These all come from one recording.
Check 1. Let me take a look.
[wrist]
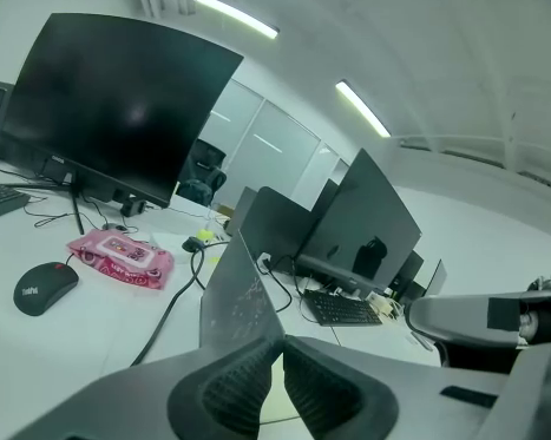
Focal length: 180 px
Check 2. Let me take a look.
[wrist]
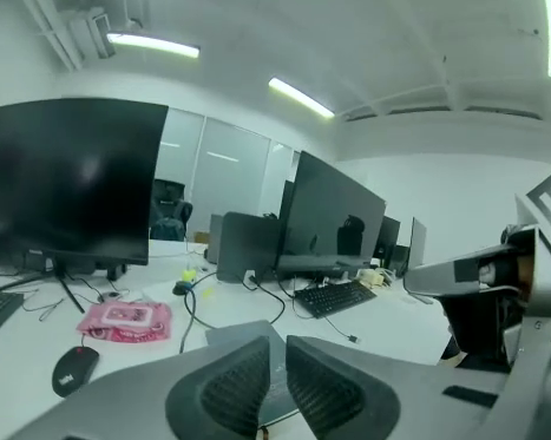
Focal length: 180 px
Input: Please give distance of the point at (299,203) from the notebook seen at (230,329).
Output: 15.6 inches
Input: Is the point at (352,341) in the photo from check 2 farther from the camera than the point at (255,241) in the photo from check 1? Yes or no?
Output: no
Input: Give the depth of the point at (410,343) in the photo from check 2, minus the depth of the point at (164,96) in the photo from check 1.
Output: 2.8 inches
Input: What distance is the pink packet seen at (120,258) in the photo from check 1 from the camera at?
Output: 9.6 inches
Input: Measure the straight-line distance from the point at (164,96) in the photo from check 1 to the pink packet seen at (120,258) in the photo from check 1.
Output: 13.0 inches
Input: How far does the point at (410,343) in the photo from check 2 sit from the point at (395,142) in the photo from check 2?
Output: 154.2 inches
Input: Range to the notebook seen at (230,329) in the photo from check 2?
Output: 12.7 inches
